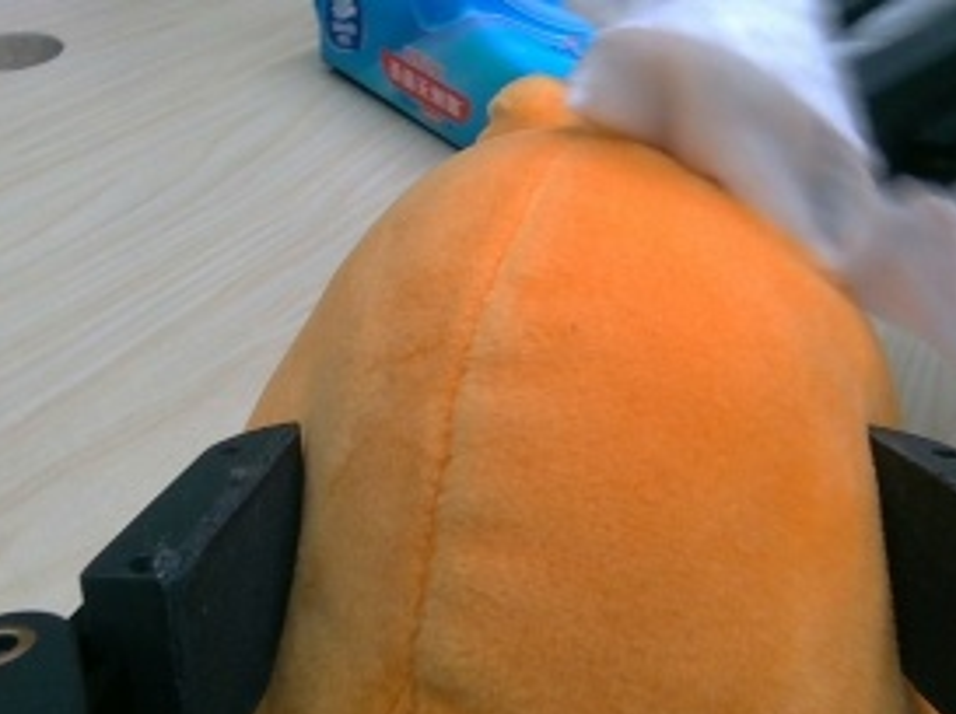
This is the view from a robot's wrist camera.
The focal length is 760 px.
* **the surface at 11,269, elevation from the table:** 0 centimeters
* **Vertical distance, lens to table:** 16 centimeters
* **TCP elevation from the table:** 7 centimeters
